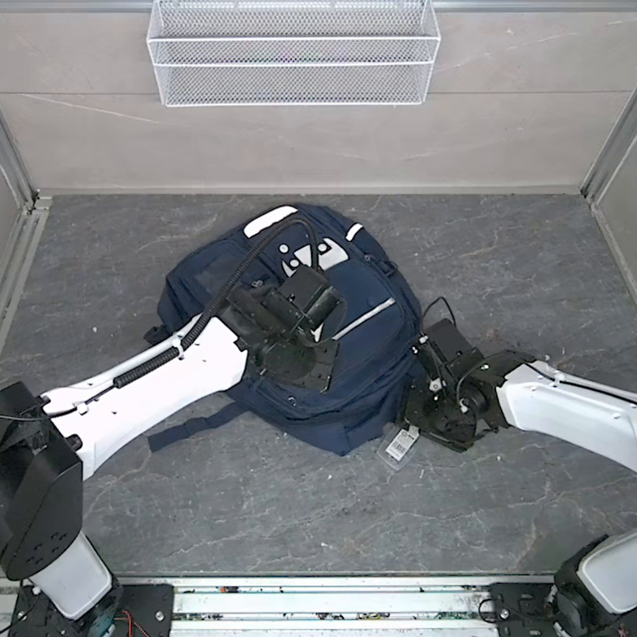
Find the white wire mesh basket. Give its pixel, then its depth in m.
(197, 61), 0.956 m
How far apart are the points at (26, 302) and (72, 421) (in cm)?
68.1
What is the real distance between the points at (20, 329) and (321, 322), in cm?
62.1
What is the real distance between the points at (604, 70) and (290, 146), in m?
0.584
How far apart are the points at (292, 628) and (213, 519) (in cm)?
17.1
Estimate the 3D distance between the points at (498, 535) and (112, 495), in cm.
54.4
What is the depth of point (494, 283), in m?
1.093
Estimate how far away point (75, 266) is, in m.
1.117
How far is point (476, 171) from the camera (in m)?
1.230
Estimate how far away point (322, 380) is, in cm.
72.5
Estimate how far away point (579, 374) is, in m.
0.975
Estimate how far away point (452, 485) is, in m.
0.860
